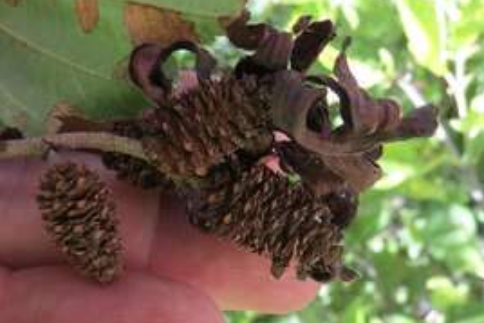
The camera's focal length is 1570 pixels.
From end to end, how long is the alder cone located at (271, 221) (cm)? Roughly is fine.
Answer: The physical length of the alder cone located at (271, 221) comes to roughly 2 centimetres.
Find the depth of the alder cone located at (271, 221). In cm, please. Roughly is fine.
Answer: The depth of the alder cone located at (271, 221) is 17 centimetres.
